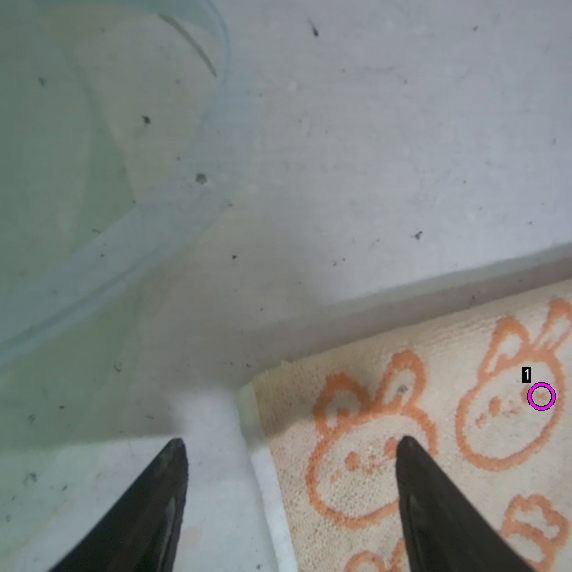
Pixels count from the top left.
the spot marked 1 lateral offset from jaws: Right: 0.101 m.
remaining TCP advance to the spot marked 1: 0.032 m.
